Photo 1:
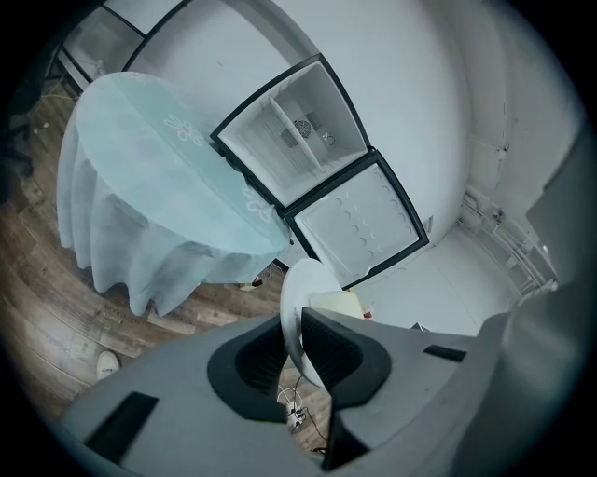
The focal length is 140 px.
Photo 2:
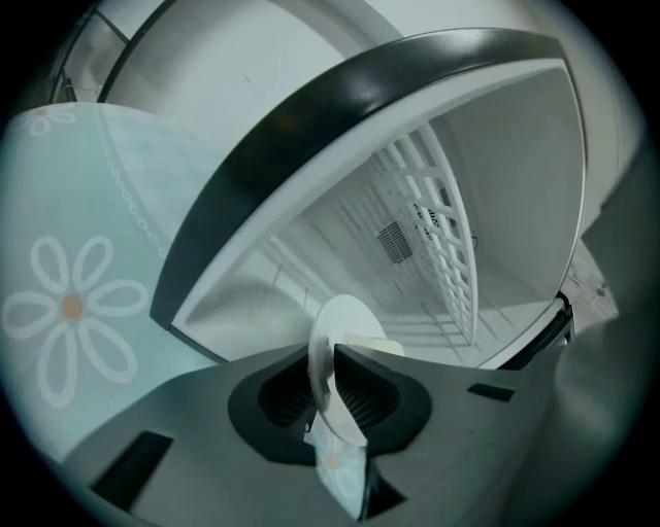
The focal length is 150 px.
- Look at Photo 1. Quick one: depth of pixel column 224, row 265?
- Maybe 11.6 inches.
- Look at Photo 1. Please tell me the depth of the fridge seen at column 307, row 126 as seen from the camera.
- 21.1 inches.
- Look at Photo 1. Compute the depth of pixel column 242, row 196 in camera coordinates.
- I'd estimate 15.7 inches.
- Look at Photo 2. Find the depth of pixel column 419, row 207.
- 5.6 inches, roughly.
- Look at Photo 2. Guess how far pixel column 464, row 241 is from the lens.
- About 3.9 inches.
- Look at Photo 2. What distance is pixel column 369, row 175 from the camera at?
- The camera is 8.8 inches from pixel column 369, row 175.
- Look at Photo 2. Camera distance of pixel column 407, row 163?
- Pixel column 407, row 163 sits about 4.4 inches away.
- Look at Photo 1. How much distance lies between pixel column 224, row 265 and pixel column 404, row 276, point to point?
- Roughly 121.3 inches in a straight line.
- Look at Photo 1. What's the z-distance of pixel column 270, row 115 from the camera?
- 19.2 inches or so.
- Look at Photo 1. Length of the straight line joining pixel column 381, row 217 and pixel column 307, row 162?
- Close to 17.3 inches.
